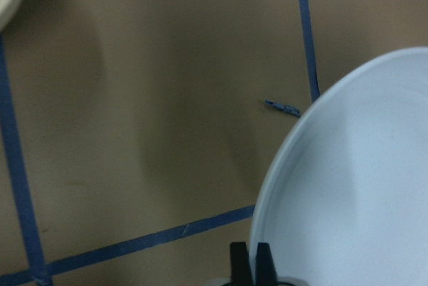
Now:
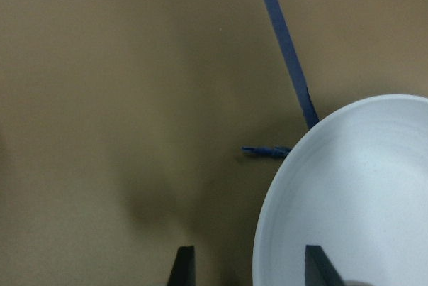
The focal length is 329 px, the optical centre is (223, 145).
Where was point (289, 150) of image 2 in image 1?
[297, 109]
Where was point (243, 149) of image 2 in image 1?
[266, 101]
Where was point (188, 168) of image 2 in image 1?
[225, 108]
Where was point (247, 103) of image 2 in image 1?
[273, 69]
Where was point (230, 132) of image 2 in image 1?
[258, 87]
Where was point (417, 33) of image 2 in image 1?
[399, 41]
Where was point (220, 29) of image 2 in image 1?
[263, 9]
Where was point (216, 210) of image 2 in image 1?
[240, 142]
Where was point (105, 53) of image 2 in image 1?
[179, 10]
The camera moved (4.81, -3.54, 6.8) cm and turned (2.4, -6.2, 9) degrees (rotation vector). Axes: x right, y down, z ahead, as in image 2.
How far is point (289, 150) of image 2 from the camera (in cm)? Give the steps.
Same point in image 1: (297, 109)
Lens distortion: small
Corrected for the turn = (297, 109) rotated by (-2.4, 6.2, -9) degrees = (329, 108)
Shift in y = 108 - 150 = -42 px
Pixels from centre = 108 - 145 = -37 px
Depth = (focal length × move down - pixels from centre × move ahead) / shift = (329 × (-3.54) - (-37) × 6.8) / (-42) = (-1164.66 - (-251.6)) / (-42) = -913.06 / (-42) = 21.7 cm
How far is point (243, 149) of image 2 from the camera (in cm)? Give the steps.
Same point in image 1: (266, 101)
Lens distortion: small
Corrected for the turn = (266, 101) rotated by (-2.4, 6.2, -9) degrees = (296, 105)
Shift in x = 296 - 243 = 53 px
Pixels from centre = 296 - 223 = 73 px
Depth = (focal length × move right - pixels from centre × move ahead) / shift = (329 × 4.81 - 73 × 6.8) / 53 = (1582.49 - 496.4) / 53 = 1086.09 / 53 = 20.5 cm
